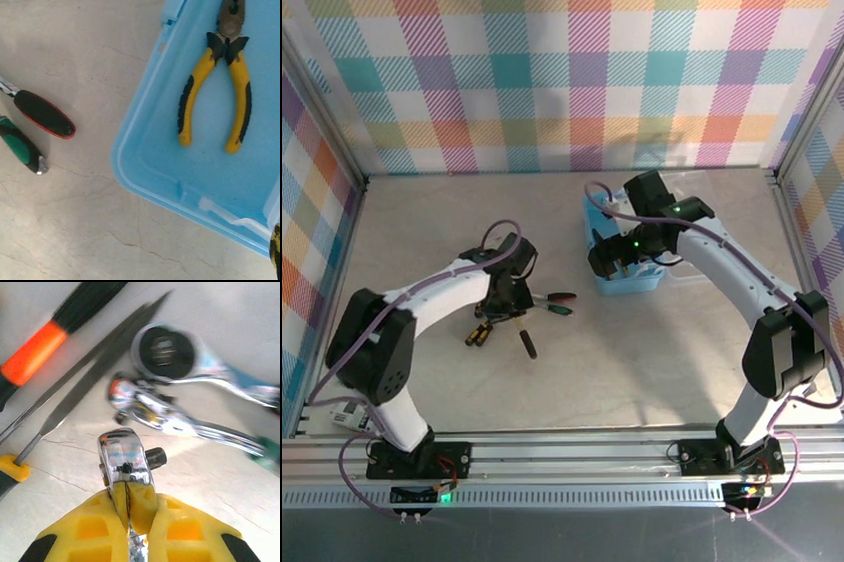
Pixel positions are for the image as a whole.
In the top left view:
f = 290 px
Order the spot at (153, 59) and the spot at (89, 92) by distance to the camera: which is closest?
the spot at (153, 59)
Does the spot at (157, 162) fall at a range of less than 200 mm from the camera?
no
How much distance lies between the spot at (132, 59) and the spot at (89, 92), point to point (millimeters)?
about 49 mm
Report the point-to-point distance between the spot at (157, 162) and the spot at (153, 59). In millimeters, please.
about 98 mm
